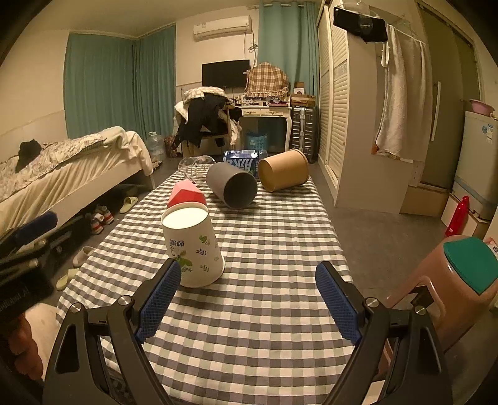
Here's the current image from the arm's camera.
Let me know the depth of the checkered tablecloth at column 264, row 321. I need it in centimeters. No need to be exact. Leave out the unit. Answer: 17
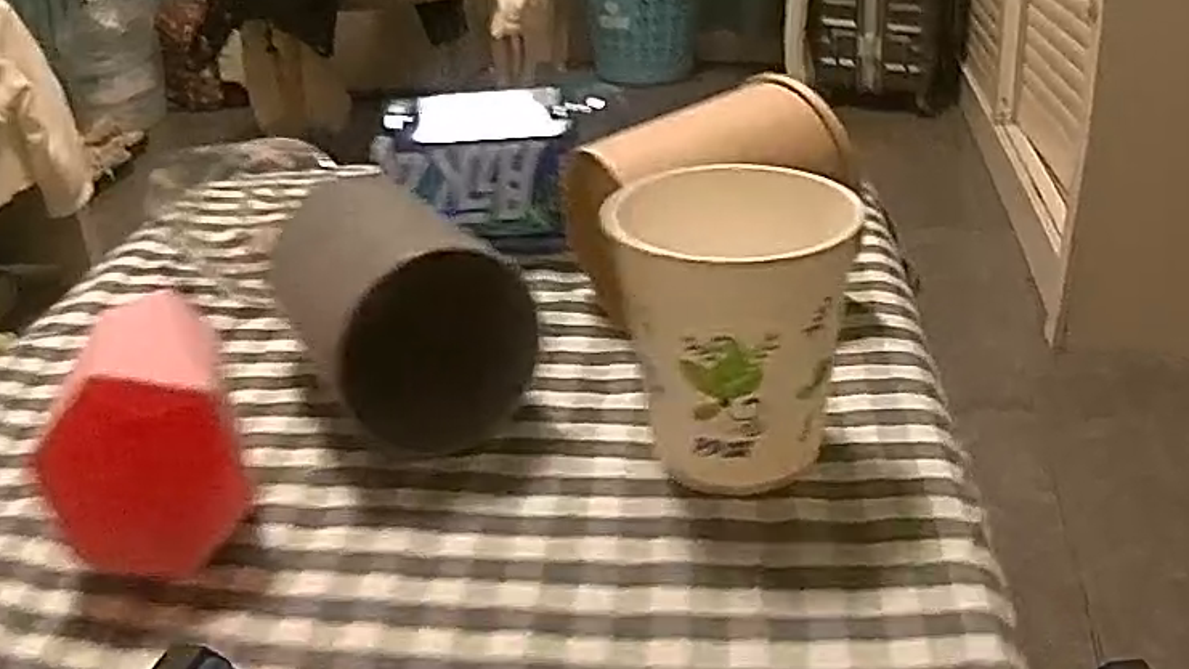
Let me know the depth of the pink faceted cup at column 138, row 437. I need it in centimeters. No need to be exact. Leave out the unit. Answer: 24
